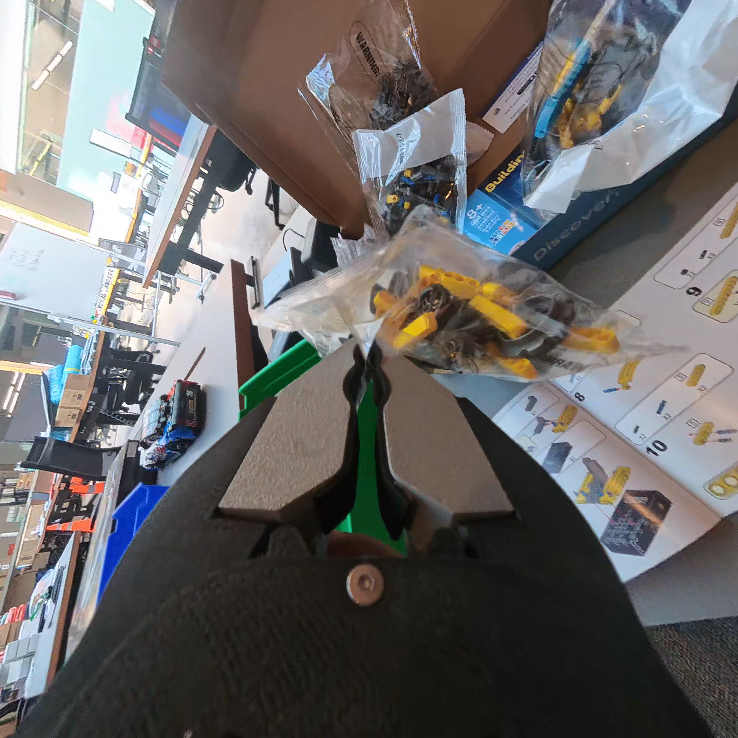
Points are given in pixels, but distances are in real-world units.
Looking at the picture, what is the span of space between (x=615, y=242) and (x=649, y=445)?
0.158 m

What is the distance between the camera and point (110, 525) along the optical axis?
2.254 ft

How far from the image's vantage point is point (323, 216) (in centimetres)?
41.1

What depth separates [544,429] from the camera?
0.772 ft

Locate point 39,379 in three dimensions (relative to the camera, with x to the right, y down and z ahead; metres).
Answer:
(-4.797, 0.148, 4.501)

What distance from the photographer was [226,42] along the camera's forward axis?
0.345 metres

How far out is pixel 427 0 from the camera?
30.2cm

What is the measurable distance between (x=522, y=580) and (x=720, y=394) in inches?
9.04

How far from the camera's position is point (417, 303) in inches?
4.82

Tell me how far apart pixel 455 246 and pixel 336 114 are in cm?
31.2

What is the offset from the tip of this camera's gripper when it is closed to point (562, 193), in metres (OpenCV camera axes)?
(0.124, -0.098, 0.046)

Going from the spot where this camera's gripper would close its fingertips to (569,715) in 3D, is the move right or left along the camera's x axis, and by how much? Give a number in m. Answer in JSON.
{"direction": "right", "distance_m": 0.025}

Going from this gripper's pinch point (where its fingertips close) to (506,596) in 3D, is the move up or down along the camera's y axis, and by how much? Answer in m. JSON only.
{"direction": "down", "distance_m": 0.051}

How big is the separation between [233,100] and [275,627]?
510 millimetres

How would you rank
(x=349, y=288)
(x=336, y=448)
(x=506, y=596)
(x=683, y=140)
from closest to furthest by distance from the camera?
(x=506, y=596), (x=336, y=448), (x=349, y=288), (x=683, y=140)

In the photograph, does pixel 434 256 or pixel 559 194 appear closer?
pixel 434 256

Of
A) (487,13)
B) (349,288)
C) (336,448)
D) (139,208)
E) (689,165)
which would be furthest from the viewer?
(139,208)

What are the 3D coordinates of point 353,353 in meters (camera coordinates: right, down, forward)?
(-0.006, -0.006, 0.117)

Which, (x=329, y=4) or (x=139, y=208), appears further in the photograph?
(x=139, y=208)

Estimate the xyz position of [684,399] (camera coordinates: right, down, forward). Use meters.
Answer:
(0.198, 0.019, 0.194)

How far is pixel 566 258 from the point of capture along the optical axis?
0.270m

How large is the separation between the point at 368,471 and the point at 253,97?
17.75 inches

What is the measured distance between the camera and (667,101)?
0.172m

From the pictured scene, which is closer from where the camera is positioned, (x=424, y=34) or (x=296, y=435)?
(x=296, y=435)

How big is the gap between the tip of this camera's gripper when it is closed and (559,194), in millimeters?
164

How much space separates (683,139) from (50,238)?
3851mm

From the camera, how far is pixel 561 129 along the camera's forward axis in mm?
254
